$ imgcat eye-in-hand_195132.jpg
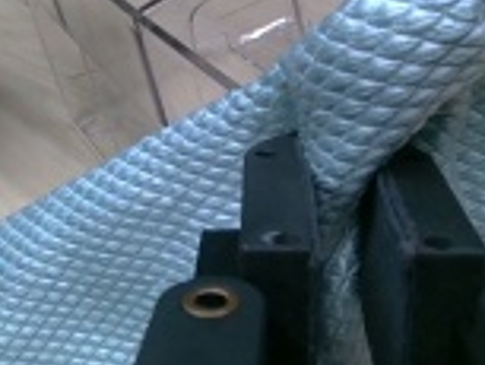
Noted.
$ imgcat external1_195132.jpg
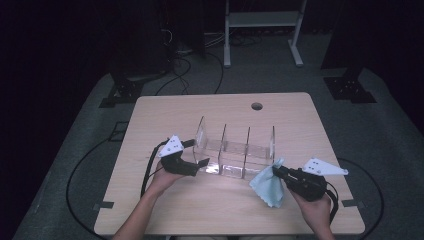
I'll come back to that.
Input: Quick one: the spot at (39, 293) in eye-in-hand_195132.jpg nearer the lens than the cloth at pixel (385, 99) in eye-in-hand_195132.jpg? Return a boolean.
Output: false
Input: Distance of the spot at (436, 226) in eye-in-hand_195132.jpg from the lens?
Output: 7.5 cm
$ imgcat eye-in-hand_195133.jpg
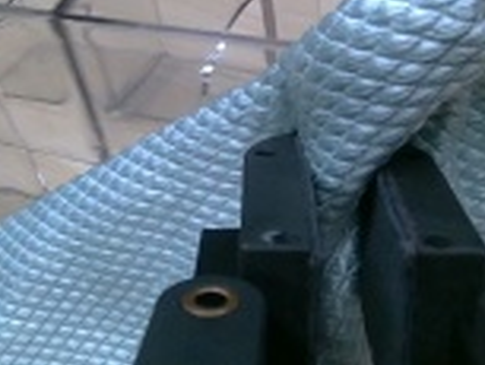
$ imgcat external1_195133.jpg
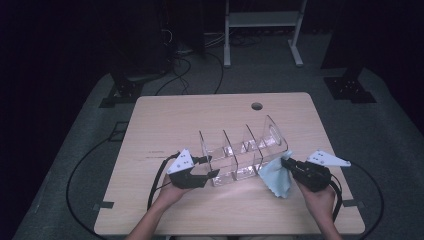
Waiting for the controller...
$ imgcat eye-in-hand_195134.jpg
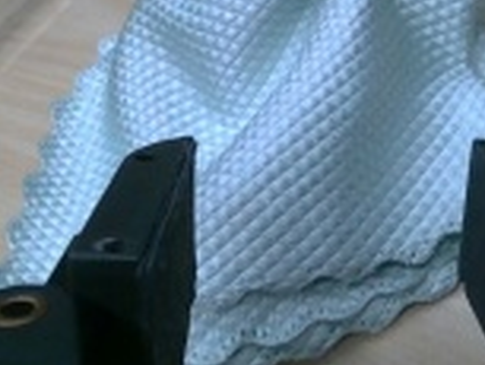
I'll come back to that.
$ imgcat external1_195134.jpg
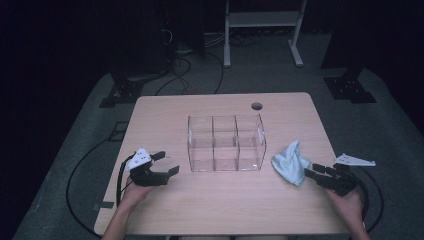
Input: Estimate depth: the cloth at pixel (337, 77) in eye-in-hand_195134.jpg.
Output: 14.1 cm
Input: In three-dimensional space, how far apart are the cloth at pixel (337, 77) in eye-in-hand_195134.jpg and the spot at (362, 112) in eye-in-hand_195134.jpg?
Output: 0.9 cm
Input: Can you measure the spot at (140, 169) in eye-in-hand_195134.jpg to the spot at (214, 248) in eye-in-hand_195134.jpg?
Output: 5.2 cm
